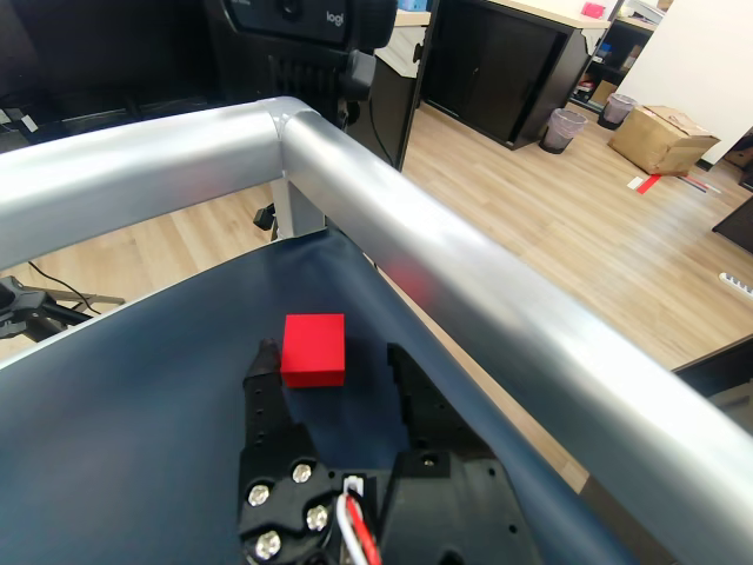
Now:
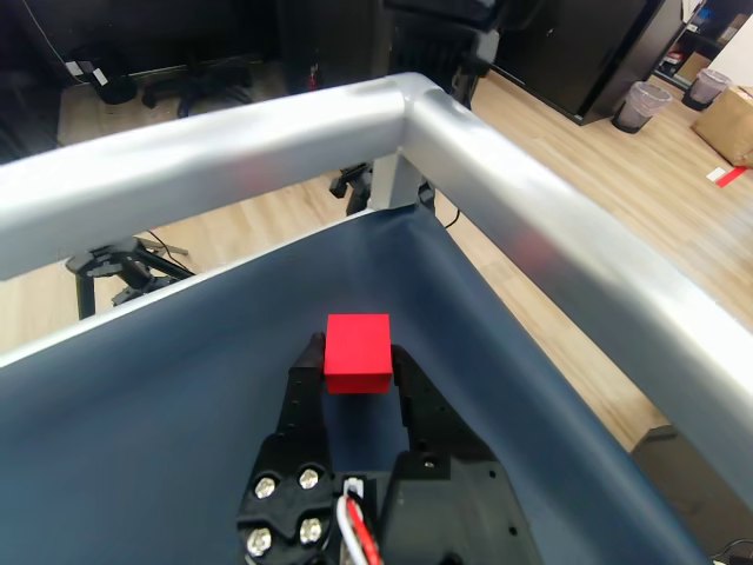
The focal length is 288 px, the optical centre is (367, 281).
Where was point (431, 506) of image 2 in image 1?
on the gripper
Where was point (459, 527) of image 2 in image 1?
on the gripper
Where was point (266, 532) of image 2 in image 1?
on the gripper
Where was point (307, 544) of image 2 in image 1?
on the gripper
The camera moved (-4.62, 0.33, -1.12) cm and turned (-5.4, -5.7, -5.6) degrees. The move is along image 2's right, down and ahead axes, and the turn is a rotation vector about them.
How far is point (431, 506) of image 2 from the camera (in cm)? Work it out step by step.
In image 1: it moves with the camera, so can't triangulate
Estimated depth ≈ 6.7 cm
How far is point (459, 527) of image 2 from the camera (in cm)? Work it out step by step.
In image 1: it moves with the camera, so can't triangulate
Estimated depth ≈ 6.4 cm
